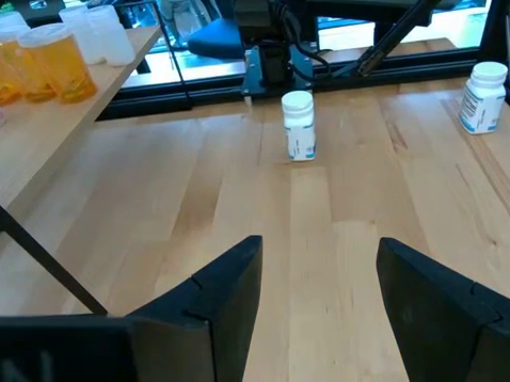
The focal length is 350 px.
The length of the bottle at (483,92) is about 91 millimetres.
